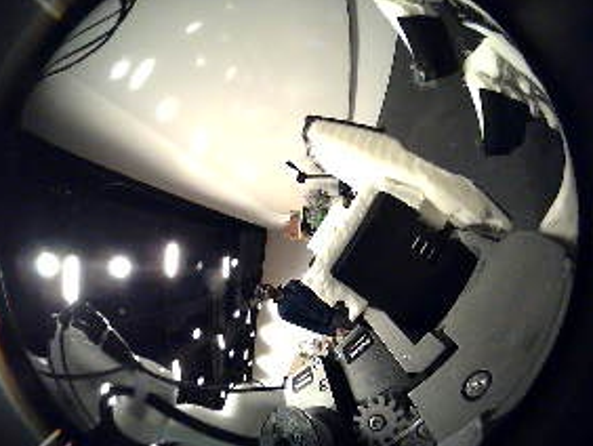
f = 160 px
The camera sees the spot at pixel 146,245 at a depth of 96.7in.
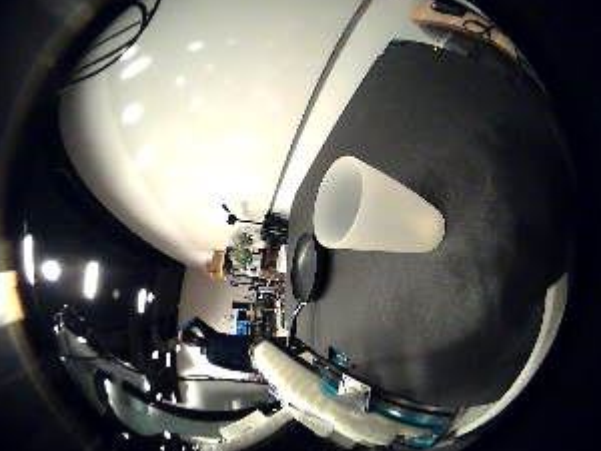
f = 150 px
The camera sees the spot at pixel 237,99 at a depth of 21.5in.
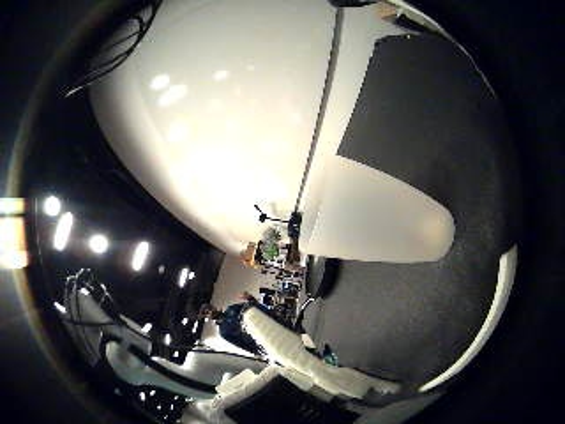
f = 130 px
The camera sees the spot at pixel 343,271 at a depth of 13.6in.
